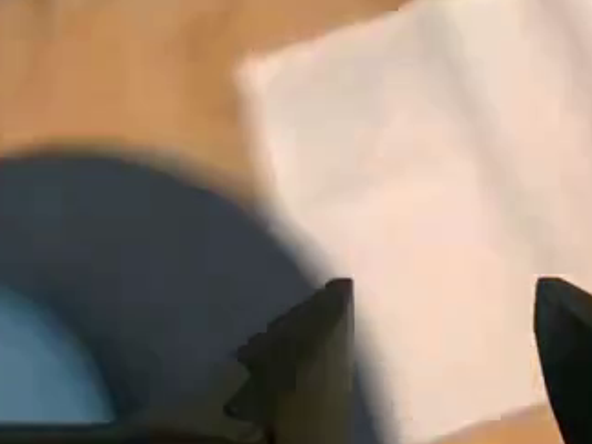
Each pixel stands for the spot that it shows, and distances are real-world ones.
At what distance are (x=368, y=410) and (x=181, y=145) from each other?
18.3 cm

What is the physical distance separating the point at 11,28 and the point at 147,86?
15.9 centimetres

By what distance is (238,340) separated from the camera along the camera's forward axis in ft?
0.808

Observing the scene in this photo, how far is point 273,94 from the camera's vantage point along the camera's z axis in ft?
1.101

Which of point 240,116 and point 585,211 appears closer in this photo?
point 585,211

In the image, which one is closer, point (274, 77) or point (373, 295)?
point (373, 295)

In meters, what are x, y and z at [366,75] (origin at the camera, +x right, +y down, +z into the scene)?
(0.040, -0.081, 0.323)

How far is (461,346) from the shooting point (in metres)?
0.220

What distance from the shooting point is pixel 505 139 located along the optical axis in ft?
0.881

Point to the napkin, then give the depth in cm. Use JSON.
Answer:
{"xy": [567, 158], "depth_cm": 25.3}

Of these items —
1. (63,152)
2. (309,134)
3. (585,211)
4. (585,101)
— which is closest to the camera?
(585,211)

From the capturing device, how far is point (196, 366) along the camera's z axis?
0.804 feet

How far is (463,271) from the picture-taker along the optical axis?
23.7cm

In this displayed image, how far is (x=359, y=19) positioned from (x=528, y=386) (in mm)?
241

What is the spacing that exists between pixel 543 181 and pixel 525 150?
0.066ft

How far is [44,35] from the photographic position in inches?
17.37

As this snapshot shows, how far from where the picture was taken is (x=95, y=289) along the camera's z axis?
28.3 centimetres

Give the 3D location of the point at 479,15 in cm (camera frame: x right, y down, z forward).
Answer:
(10.6, -12.0, 32.5)
